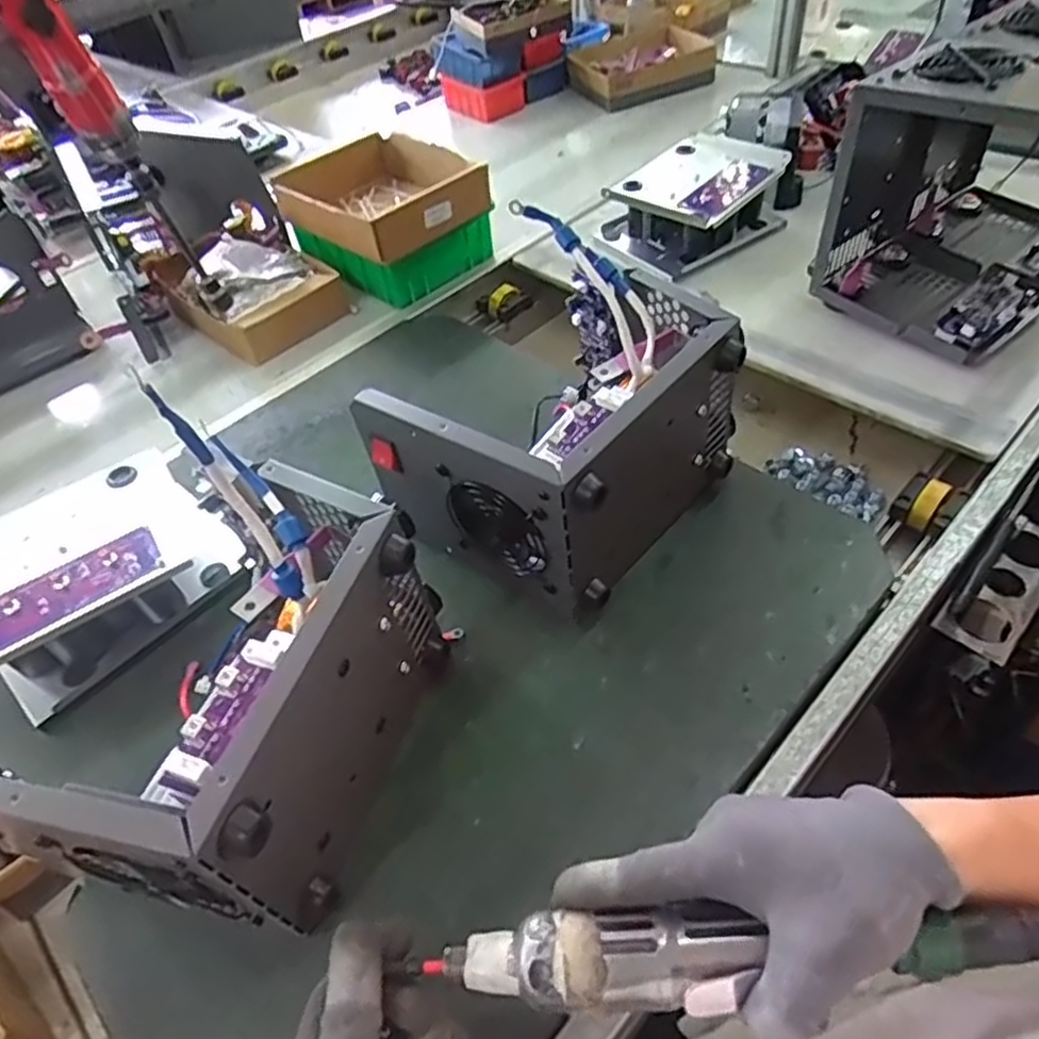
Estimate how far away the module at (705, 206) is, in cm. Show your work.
Opposite edges: (605, 245), (791, 155)
Real size ≈ 25.6 cm
Apparent size = √((791 − 605)² + (245 − 155)²) = 207 px
Focal length ≈ 720 px
Distance from the camera = focal length × real size / apparent size = 720 × 25.6 / 207 = 89.0 cm
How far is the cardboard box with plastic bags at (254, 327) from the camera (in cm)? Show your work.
Opposite edges: (167, 304), (351, 308)
Real size ≈ 22.1 cm
Apparent size = √((351 − 167)² + (308 − 304)²) = 184 px
Distance from the camera = focal length × real size / apparent size = 720 × 22.1 / 184 = 86.5 cm
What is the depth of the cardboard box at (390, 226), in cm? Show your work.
Opposite edges: (296, 230), (467, 159)
Real size ≈ 22.0 cm
Apparent size = √((467 − 296)² + (230 − 159)²) = 185 px
Distance from the camera = focal length × real size / apparent size = 720 × 22.0 / 185 = 85.6 cm
